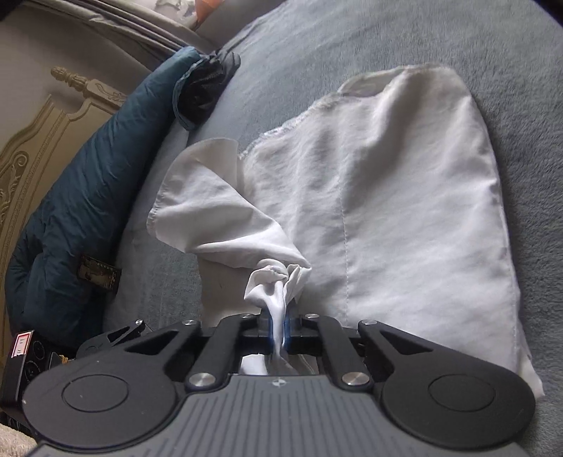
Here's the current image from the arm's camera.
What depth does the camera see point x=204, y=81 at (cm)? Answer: approximately 54.1 centimeters
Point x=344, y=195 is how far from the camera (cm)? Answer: approximately 18.8 centimeters
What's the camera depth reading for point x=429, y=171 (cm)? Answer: approximately 14.9 centimeters
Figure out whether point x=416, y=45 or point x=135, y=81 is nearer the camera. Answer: point x=416, y=45
